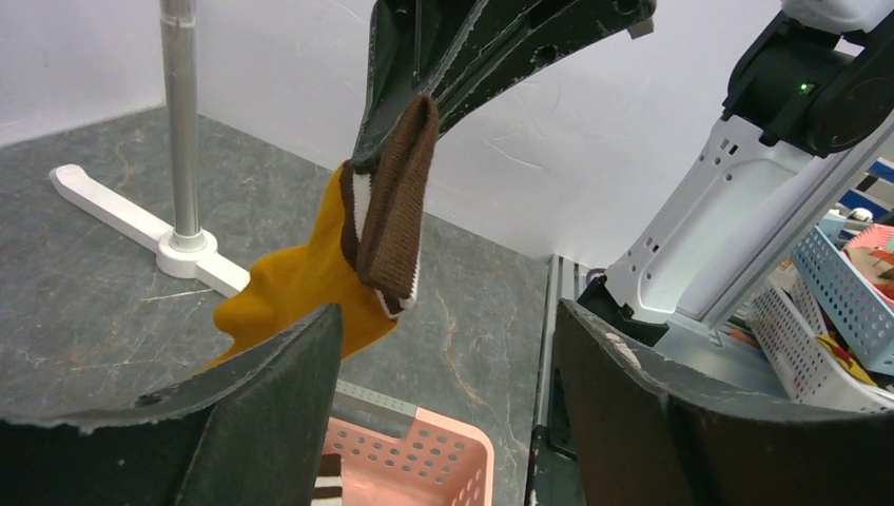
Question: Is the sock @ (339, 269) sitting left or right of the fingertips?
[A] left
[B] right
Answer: A

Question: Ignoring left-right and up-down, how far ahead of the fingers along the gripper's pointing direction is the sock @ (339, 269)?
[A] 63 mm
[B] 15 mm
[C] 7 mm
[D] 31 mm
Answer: D

